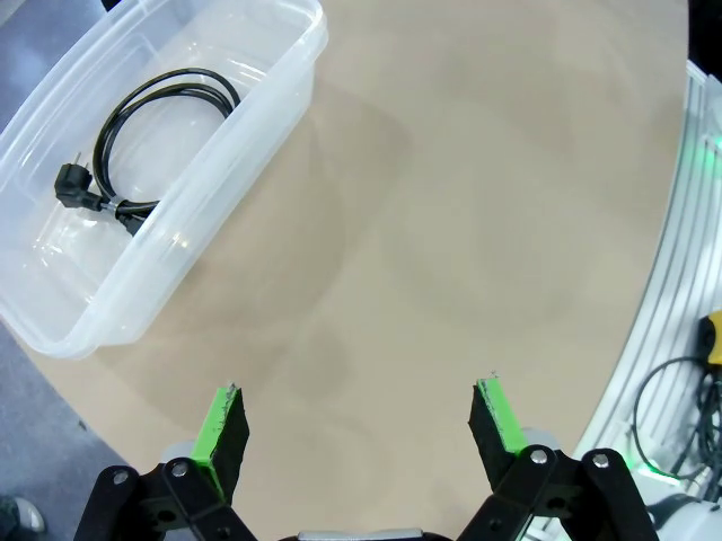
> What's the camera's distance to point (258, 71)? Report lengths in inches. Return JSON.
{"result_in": 14.6}
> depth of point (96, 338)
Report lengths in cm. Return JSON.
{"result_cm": 22.2}
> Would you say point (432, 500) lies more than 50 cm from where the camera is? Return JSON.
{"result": false}
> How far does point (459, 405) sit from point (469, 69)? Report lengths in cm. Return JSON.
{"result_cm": 34.2}
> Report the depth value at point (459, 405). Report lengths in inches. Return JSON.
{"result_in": 12.5}
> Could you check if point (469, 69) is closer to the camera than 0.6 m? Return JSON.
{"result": true}
